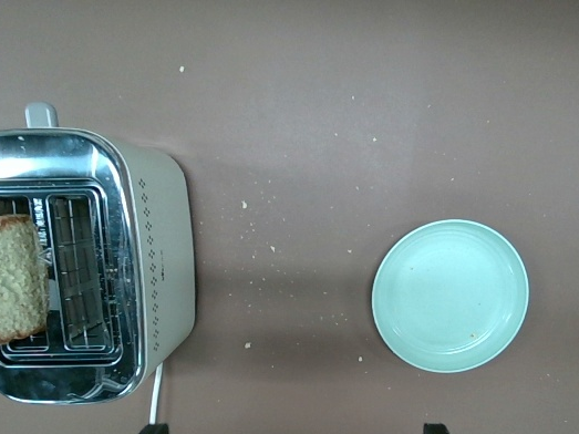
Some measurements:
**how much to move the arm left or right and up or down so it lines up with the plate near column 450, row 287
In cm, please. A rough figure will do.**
17 cm to the right and 1 cm up to line up with the plate near column 450, row 287.

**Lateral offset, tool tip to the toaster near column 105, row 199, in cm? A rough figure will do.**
For the toaster near column 105, row 199: 18 cm to the left.

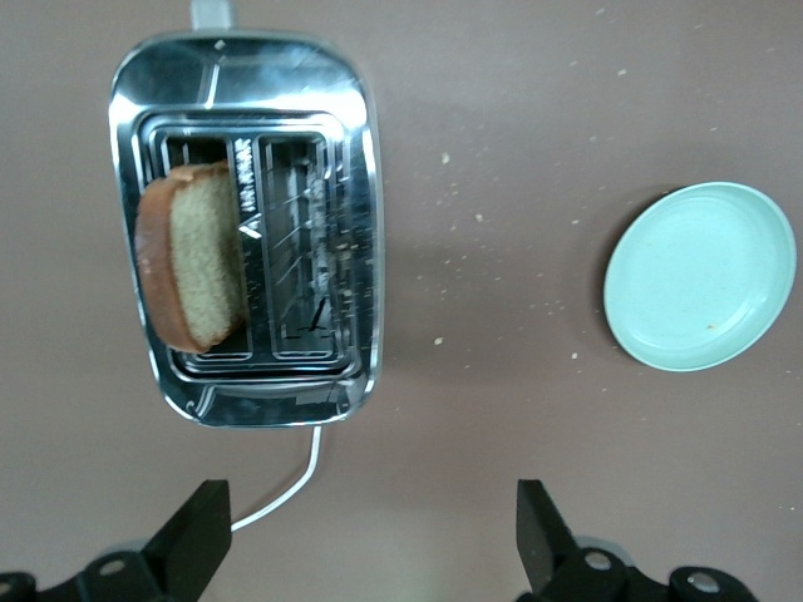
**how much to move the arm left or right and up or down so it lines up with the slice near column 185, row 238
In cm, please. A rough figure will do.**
11 cm to the left and 9 cm up to line up with the slice near column 185, row 238.

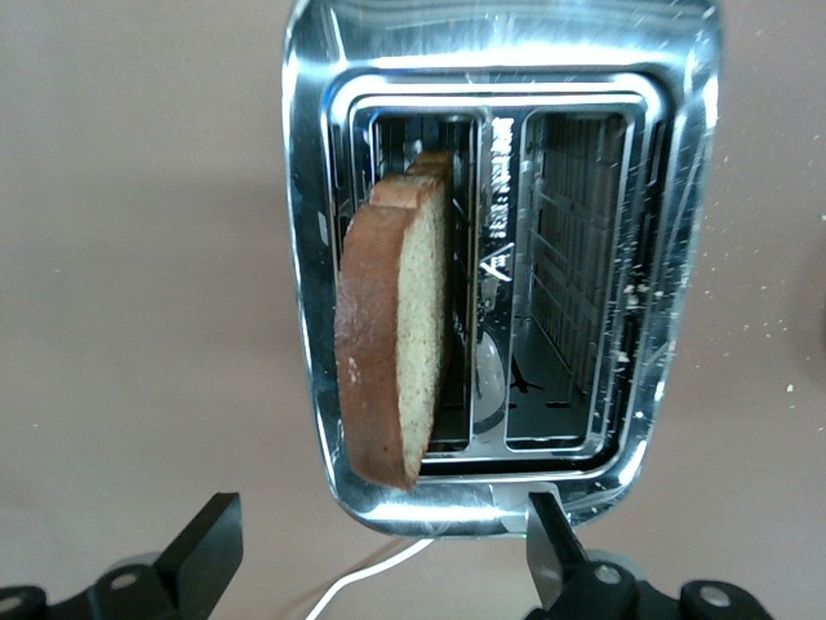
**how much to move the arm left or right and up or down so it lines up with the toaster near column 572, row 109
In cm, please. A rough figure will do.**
6 cm to the right and 13 cm up to line up with the toaster near column 572, row 109.

